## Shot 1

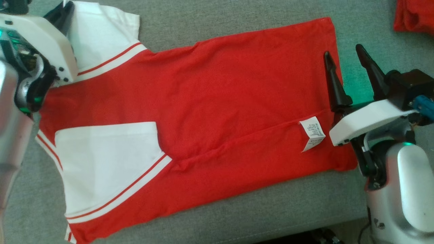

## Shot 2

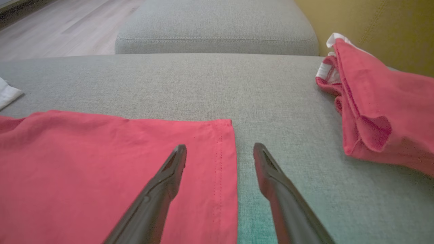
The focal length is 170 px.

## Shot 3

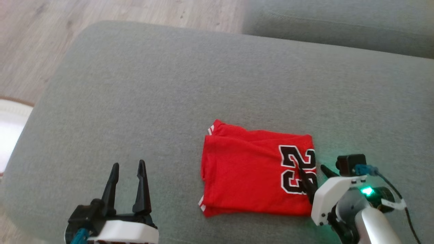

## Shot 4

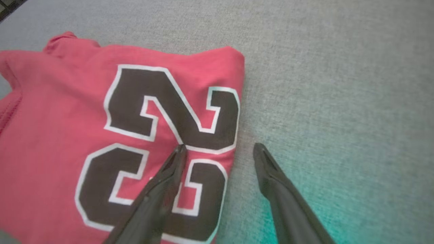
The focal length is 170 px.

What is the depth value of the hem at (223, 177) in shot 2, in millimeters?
131
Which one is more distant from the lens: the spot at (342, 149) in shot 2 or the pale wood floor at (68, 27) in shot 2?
pale wood floor at (68, 27) in shot 2
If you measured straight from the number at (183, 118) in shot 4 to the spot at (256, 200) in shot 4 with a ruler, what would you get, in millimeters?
63
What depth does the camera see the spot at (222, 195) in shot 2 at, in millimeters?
123
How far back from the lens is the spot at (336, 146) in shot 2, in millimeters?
155
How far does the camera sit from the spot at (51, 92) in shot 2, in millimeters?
203
